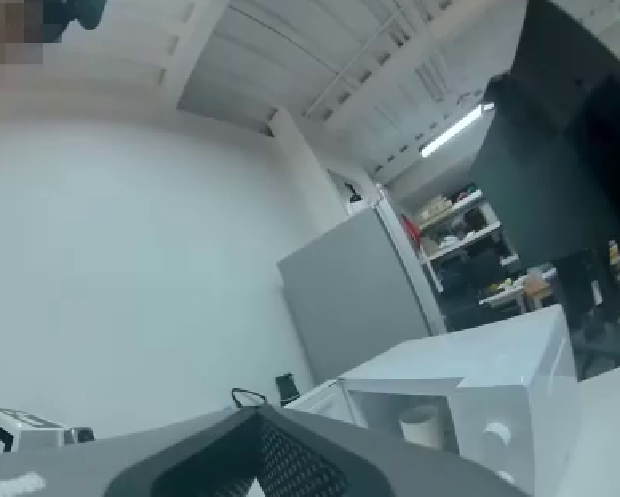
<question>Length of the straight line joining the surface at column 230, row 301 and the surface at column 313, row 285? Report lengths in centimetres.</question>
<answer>37.3 centimetres</answer>
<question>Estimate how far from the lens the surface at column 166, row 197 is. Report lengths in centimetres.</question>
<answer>104.4 centimetres</answer>
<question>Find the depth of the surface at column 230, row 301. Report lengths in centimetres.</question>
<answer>99.7 centimetres</answer>
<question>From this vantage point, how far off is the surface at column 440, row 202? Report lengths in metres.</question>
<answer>3.229 metres</answer>
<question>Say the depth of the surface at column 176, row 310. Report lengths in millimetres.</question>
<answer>806 millimetres</answer>
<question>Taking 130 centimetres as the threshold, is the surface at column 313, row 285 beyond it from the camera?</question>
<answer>nope</answer>
